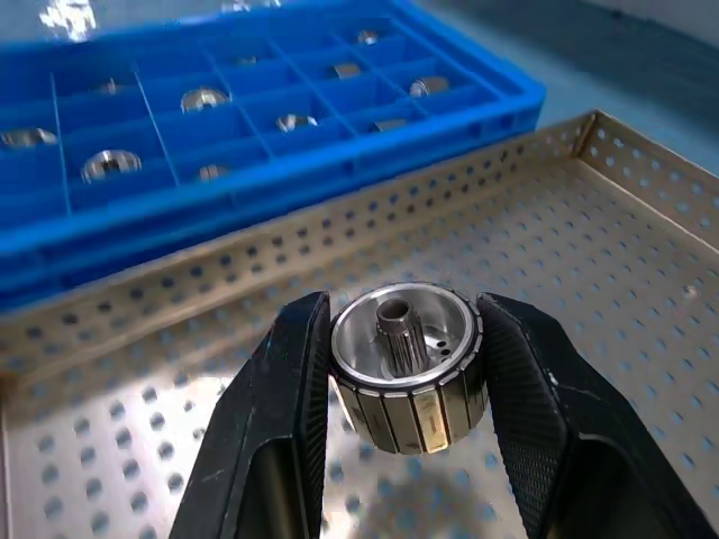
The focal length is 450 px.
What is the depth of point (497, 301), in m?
0.087
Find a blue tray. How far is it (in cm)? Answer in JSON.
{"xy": [71, 230], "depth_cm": 19.1}
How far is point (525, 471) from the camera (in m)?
0.071
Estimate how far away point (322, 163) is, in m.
0.228
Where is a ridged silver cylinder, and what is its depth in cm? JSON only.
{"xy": [400, 336], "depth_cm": 8.5}
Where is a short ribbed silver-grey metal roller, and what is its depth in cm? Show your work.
Position in the image: (408, 375)
Edge pixels: (401, 284), (414, 453)
Apparent span = √((414 − 401)² + (453 − 284)²) = 169 px
Physical span ≈ 3.6 cm
Depth = focal length × physical span ÷ apparent span = 450 × 3.6 ÷ 169 = 9.6 cm
